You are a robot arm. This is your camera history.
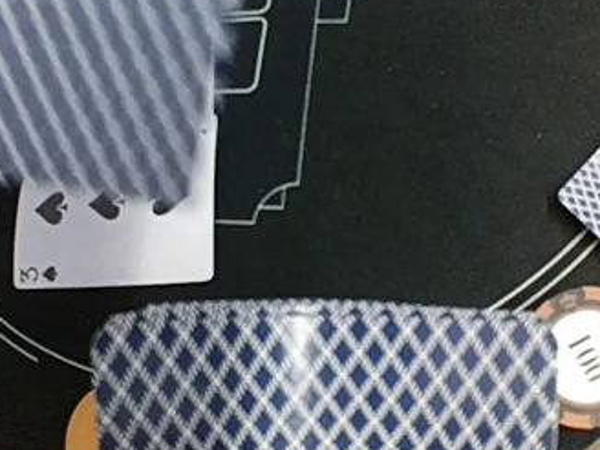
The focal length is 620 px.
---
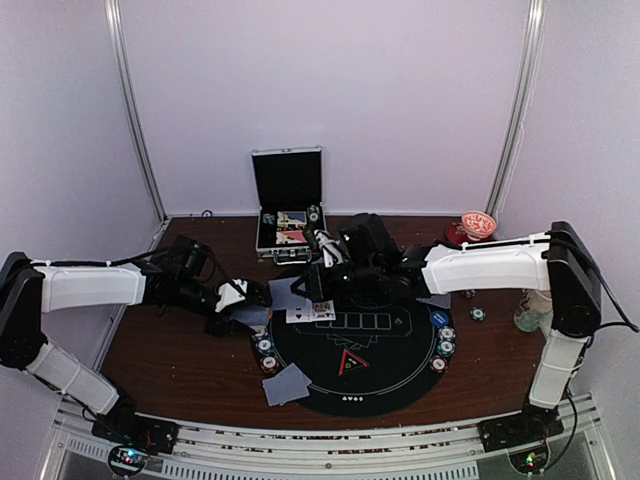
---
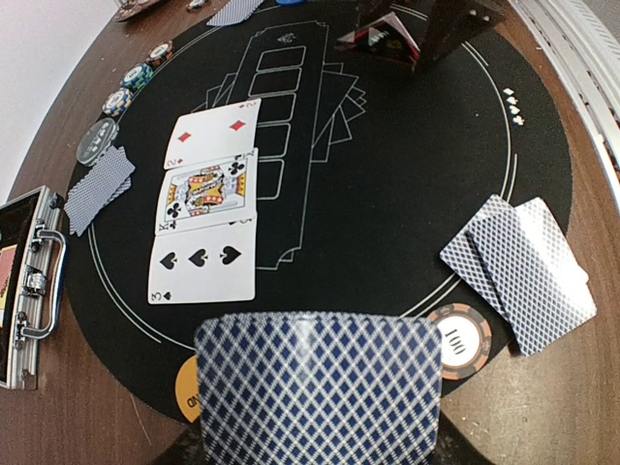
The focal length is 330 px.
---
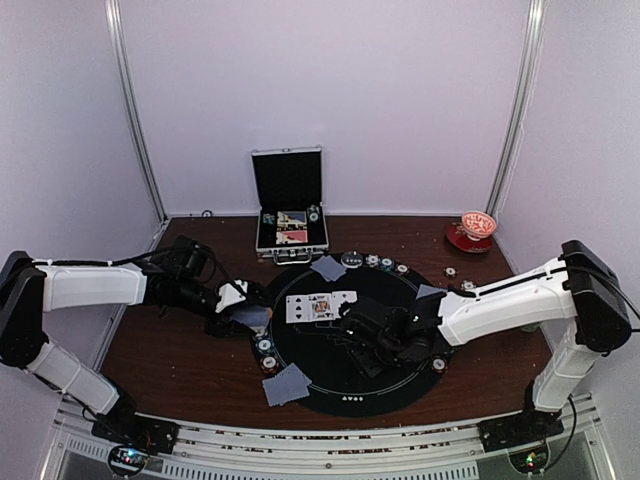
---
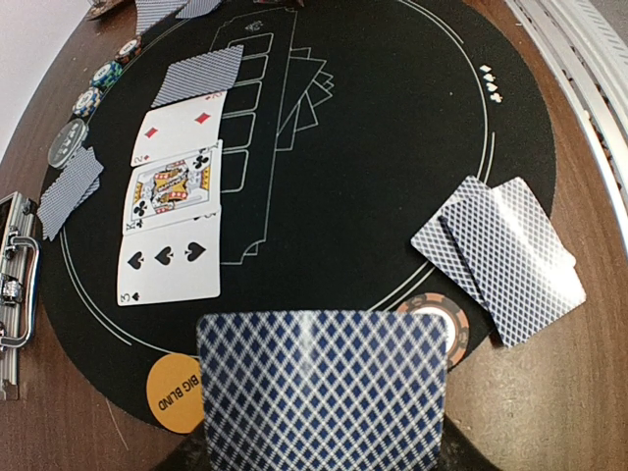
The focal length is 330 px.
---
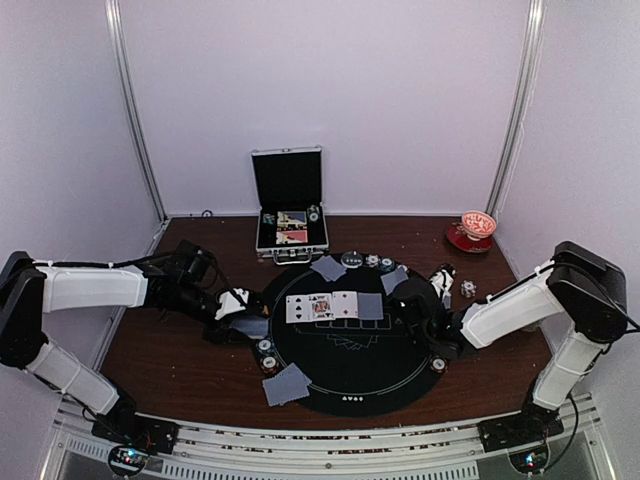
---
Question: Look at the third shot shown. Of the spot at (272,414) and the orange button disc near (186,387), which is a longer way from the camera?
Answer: the orange button disc near (186,387)

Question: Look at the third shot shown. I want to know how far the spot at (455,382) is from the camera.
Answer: about 156 mm

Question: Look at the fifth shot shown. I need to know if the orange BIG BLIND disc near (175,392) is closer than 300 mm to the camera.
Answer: yes

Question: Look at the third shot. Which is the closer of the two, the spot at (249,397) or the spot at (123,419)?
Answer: the spot at (249,397)

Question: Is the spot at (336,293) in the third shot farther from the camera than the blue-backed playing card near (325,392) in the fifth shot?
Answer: yes

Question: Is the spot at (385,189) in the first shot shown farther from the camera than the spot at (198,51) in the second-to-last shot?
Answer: no

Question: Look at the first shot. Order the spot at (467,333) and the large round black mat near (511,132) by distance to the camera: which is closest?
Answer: the spot at (467,333)

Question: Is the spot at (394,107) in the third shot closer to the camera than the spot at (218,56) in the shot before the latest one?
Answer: yes

